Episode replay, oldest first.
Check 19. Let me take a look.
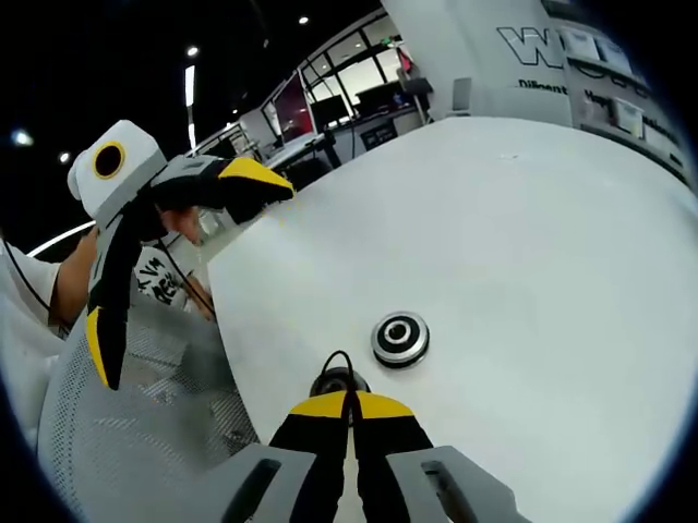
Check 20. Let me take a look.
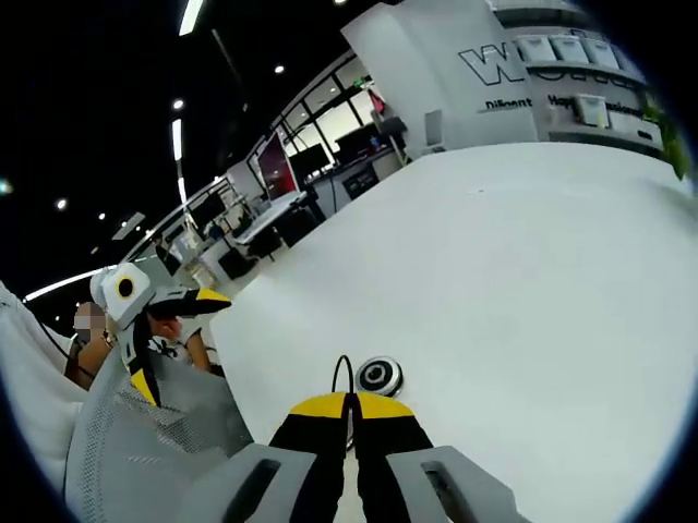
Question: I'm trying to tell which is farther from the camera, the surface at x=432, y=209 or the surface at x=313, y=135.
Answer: surface at x=313, y=135

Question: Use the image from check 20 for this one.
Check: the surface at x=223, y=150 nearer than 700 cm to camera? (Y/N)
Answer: Y

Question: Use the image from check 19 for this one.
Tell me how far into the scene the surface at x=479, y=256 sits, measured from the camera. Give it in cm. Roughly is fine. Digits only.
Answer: 21

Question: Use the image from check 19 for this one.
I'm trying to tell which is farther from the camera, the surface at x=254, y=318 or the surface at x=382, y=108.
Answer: surface at x=382, y=108

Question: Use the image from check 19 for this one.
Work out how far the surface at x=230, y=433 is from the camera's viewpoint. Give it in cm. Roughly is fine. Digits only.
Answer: 16

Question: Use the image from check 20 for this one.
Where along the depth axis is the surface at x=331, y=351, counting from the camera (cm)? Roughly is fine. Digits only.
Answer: 27

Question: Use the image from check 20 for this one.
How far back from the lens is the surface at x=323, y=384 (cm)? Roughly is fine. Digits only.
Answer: 23

